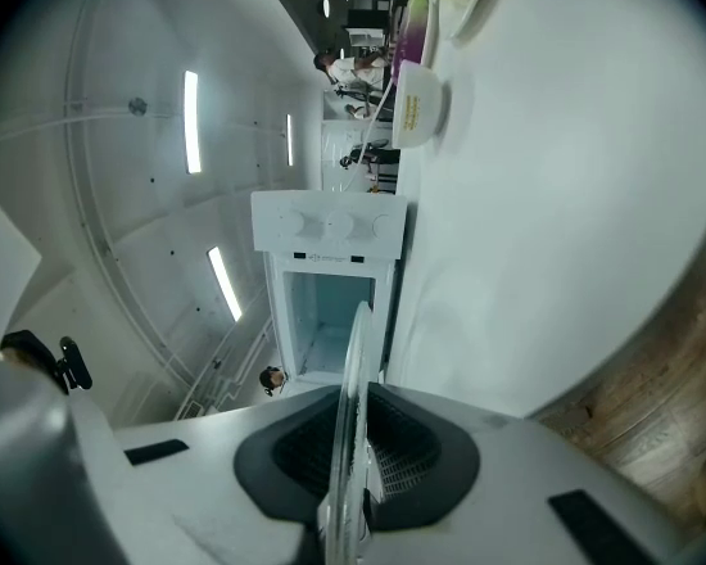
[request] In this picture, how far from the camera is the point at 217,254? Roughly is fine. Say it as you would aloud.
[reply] two hundred forty-seven centimetres
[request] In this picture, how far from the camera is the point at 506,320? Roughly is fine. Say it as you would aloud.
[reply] eight centimetres
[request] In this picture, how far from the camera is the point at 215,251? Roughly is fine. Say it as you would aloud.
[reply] two hundred forty-two centimetres
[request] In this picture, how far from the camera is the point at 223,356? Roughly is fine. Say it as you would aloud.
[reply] two hundred ninety-five centimetres
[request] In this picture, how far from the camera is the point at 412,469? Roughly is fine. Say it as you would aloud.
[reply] six centimetres
